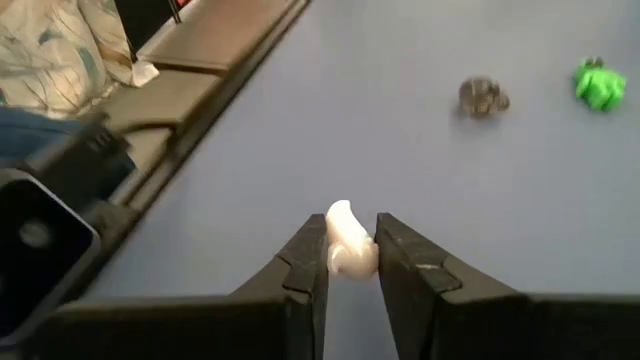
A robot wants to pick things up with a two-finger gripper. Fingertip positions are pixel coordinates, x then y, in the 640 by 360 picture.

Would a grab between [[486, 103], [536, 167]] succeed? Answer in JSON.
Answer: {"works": false, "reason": "finger_hits_object"}

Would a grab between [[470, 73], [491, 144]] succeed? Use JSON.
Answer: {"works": true}

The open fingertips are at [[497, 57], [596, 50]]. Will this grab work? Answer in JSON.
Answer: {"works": false, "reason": "misses"}

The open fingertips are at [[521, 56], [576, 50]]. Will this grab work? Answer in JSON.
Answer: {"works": false, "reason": "misses"}

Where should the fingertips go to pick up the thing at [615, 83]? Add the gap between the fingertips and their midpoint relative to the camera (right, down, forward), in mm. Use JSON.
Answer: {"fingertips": [[556, 94], [627, 84]], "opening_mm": 40, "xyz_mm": [154, -51, 180]}

